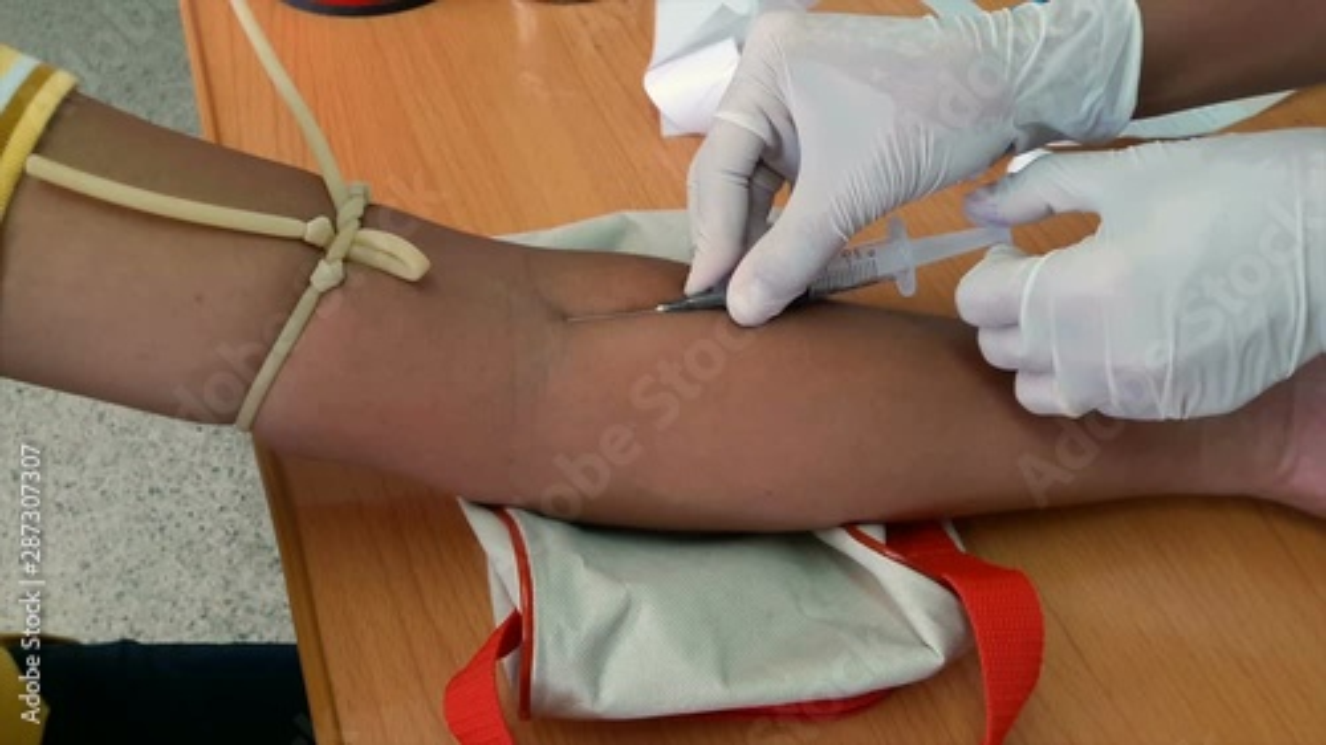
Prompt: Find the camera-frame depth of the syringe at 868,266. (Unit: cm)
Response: 66.8 centimeters

